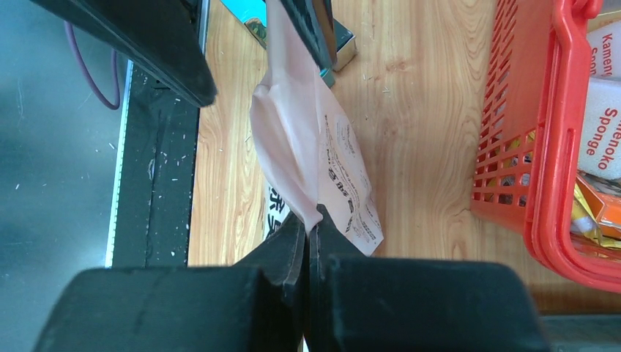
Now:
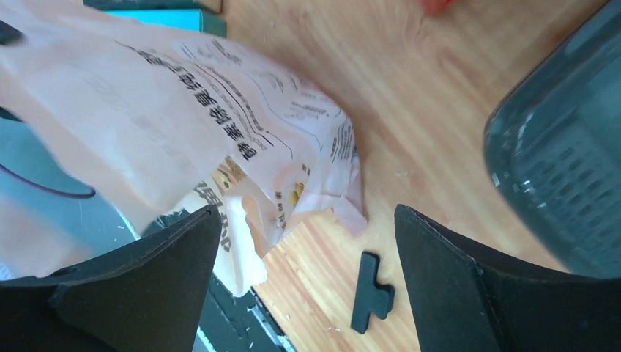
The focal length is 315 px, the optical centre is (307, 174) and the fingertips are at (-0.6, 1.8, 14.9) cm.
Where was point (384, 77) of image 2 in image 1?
[411, 221]
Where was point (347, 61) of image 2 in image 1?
[396, 188]
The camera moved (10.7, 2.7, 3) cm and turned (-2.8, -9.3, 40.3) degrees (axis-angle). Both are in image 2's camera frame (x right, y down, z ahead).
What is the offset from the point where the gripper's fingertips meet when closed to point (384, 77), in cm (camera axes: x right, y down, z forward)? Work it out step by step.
Same point in image 1: (411, 221)
Lens distortion: small
Without the rotation = (411, 221) rotated by (2.8, 9.3, -40.3) degrees = (468, 107)
Shift in x = 468 - 384 = 84 px
Pixels from centre = 468 - 307 = 161 px
Depth = (focal length × move right - pixels from centre × move ahead) / shift = (315 × 10.7 - 161 × 3) / 84 = (3370.5 - 483) / 84 = 2887.5 / 84 = 34.4 cm
Right of the camera = (x - centre x) × depth / focal length = (384 - 307) × 34.4 / 315 = 8.4 cm
Down from the camera = (y - centre y) × depth / focal length = (77 - 174) × 34.4 / 315 = -10.6 cm
Offset = (right, down, depth) - fingertips = (8.4, -10.6, 34.4) - (-0.6, 1.8, 14.9) = (9.0, -12.4, 19.5) cm
Would the fingertips close on that exact spot? no
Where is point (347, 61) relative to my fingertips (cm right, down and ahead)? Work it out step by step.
Same point in image 1: (396, 188)
Lens distortion: small
Without the rotation = (396, 188) rotated by (2.8, 9.3, -40.3) degrees = (432, 91)
Shift in x = 432 - 347 = 85 px
Pixels from centre = 432 - 307 = 125 px
Depth = (focal length × move right - pixels from centre × move ahead) / shift = (315 × 10.7 - 125 × 3) / 85 = (3370.5 - 375) / 85 = 2995.5 / 85 = 35.2 cm
Right of the camera = (x - centre x) × depth / focal length = (347 - 307) × 35.2 / 315 = 4.5 cm
Down from the camera = (y - centre y) × depth / focal length = (61 - 174) × 35.2 / 315 = -12.6 cm
Offset = (right, down, depth) - fingertips = (4.5, -12.6, 35.2) - (-0.6, 1.8, 14.9) = (5.1, -14.4, 20.3) cm
Would the fingertips close on that exact spot? no
